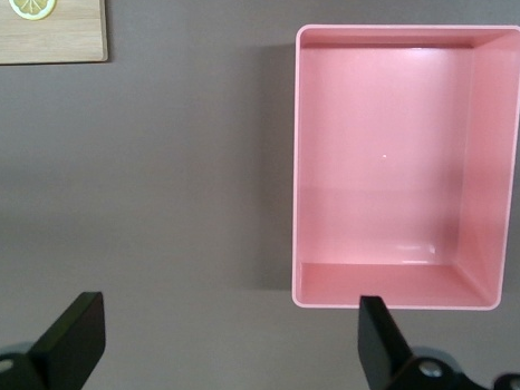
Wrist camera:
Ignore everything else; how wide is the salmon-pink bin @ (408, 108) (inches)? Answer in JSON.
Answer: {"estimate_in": 10.2}
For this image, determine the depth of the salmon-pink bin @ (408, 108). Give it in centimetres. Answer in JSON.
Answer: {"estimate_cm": 56.7}
